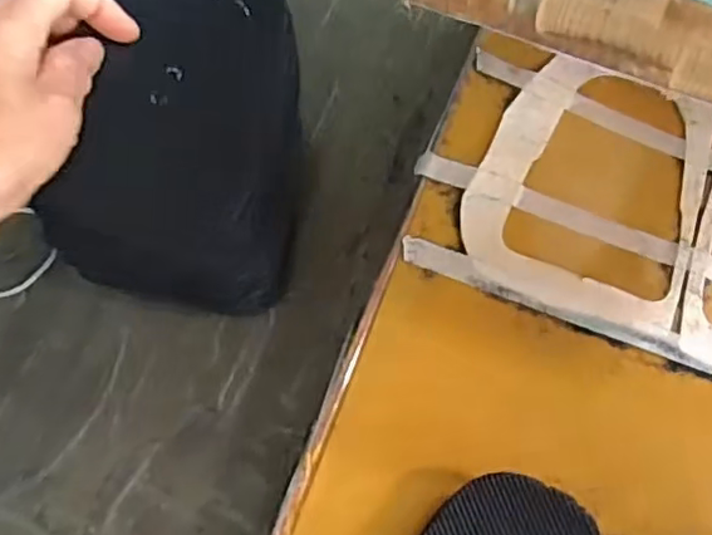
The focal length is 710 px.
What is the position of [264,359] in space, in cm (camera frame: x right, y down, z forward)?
(-4.9, 5.2, 44.6)

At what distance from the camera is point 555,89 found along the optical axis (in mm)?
435

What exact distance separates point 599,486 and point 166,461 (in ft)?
0.776

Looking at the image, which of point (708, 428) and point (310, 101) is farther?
point (310, 101)

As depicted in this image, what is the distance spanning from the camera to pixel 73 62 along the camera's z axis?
0.338 m

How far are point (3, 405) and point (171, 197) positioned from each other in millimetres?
163

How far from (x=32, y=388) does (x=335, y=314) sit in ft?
0.551

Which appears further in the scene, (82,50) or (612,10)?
(82,50)

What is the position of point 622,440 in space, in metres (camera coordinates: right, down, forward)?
(0.145, 0.094, 0.377)

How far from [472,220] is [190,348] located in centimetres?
18.0

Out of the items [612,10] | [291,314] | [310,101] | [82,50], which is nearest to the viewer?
[612,10]

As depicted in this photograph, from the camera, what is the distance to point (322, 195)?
48.7 centimetres

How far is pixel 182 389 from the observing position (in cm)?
44.4

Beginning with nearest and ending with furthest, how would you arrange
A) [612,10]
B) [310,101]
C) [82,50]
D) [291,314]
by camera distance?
[612,10] → [82,50] → [291,314] → [310,101]

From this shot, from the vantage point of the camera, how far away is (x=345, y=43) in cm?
51.9

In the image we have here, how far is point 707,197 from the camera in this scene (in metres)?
0.410

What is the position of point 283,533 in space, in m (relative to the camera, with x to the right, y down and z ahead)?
(-0.031, 0.127, 0.377)

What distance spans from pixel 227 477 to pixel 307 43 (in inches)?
11.52

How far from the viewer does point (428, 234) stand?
0.420m

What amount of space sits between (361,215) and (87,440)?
19.7cm

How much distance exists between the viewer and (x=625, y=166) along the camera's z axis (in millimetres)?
519

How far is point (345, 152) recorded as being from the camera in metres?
0.497
